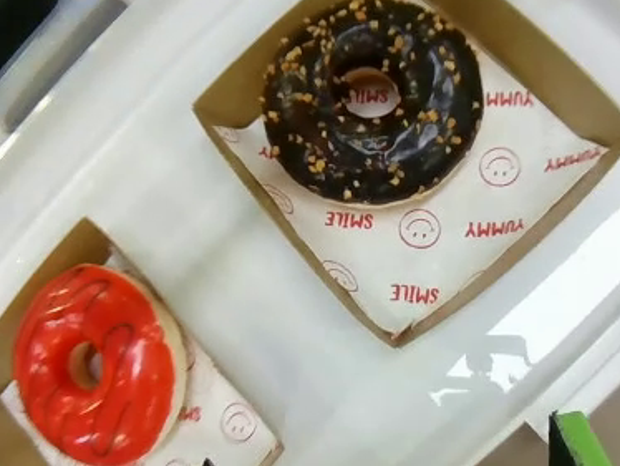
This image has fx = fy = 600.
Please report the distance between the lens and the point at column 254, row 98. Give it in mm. around 264 millimetres
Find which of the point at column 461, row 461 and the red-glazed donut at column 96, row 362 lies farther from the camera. the red-glazed donut at column 96, row 362
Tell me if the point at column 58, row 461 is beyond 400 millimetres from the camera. no
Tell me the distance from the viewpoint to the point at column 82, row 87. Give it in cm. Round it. around 32 centimetres
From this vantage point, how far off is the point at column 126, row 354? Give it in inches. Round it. around 10 inches
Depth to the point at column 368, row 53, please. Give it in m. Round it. around 0.24 metres
